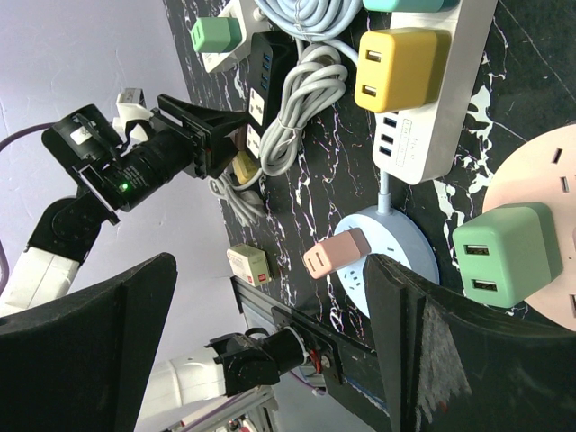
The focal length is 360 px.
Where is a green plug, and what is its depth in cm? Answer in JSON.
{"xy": [214, 33], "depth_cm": 38.1}
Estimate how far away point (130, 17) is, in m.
0.69
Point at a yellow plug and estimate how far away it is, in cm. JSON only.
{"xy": [245, 168], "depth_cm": 51.7}
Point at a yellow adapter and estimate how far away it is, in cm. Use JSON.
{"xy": [402, 60], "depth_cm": 18.0}
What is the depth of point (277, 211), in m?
0.52
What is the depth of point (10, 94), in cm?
61.6
